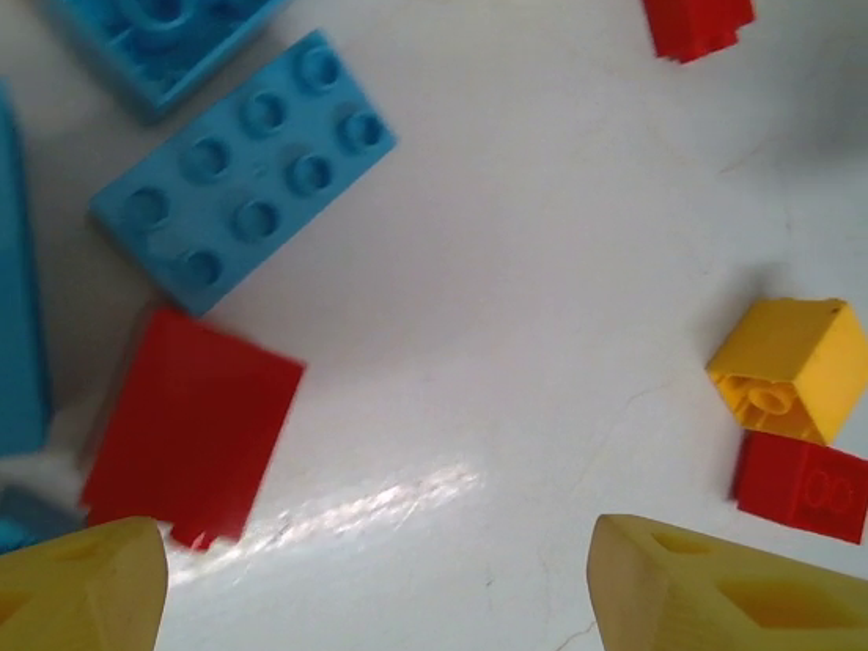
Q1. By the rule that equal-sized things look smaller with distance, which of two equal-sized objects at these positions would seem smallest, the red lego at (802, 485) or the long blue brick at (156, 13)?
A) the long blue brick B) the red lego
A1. B

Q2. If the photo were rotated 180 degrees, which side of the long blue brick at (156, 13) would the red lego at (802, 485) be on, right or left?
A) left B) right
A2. A

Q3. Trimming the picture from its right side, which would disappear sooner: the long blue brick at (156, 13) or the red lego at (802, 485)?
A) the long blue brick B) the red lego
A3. B

